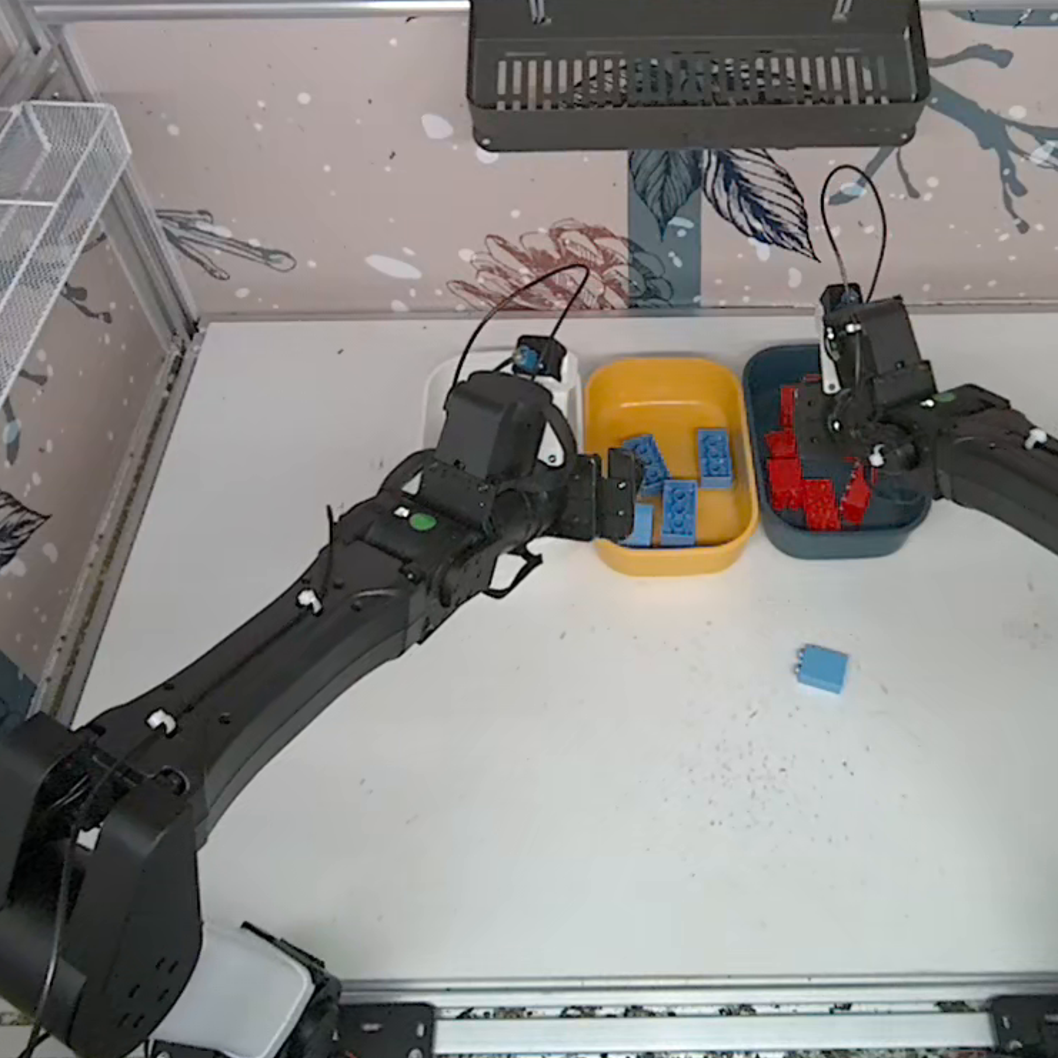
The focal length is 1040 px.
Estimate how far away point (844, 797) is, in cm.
87.5
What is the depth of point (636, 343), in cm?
125.5
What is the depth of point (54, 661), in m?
1.011
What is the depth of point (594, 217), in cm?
118.6
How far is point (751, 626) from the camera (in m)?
0.980
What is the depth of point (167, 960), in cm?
44.7
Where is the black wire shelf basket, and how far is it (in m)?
(617, 73), 1.081 m
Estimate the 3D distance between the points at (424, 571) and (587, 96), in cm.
64.8
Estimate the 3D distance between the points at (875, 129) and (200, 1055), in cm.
91.3
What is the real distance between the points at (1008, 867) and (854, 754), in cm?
14.5
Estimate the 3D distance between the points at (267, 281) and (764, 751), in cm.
78.3
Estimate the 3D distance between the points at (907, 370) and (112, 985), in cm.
61.0
